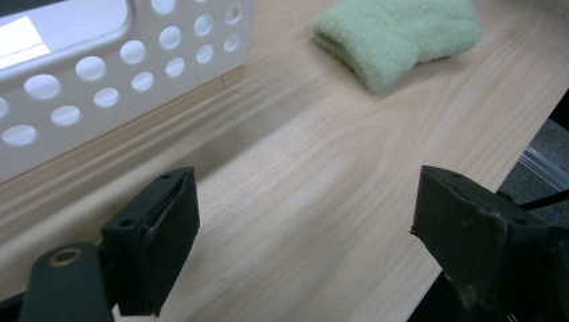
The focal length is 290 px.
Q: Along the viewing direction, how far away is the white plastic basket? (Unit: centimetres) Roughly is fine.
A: 10
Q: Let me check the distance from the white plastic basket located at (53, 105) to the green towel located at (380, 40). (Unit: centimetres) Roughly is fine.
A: 16
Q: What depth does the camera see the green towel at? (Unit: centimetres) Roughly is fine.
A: 16
